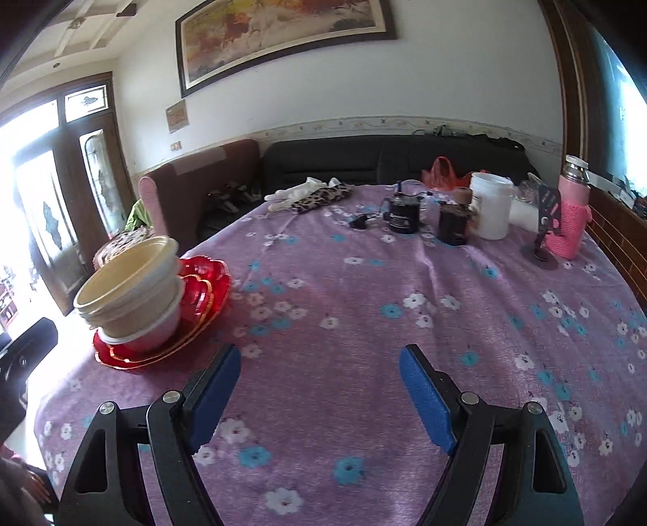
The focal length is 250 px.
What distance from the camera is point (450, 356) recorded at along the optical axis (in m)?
0.20

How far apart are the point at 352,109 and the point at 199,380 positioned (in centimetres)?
180.2

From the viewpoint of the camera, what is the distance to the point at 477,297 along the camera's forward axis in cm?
25.5

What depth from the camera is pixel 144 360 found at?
196 millimetres

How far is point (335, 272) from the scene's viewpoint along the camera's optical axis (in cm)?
34.0

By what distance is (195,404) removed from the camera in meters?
0.07

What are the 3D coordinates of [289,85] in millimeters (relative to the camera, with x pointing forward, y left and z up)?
(1404, 222, 1417)

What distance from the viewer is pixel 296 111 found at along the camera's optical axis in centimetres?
151.8

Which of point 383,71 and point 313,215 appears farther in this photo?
point 383,71

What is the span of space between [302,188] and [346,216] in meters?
0.18

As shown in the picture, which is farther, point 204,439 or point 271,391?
point 271,391

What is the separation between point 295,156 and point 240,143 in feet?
1.59

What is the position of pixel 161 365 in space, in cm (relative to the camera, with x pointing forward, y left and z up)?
(22.9, 17.9, -9.8)

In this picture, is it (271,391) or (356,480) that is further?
(271,391)

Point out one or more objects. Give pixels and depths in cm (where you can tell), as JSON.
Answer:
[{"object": "white tub", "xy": [491, 203], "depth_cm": 33.3}, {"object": "pink flask", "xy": [569, 210]}, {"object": "red plastic bag", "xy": [442, 172], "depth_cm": 94.5}, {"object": "table", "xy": [364, 307], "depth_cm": 27.7}, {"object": "spotted pouch", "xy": [323, 197], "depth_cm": 56.9}]

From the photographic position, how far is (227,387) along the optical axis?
8.9 centimetres

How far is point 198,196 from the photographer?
1286 millimetres

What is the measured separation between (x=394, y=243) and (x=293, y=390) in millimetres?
282
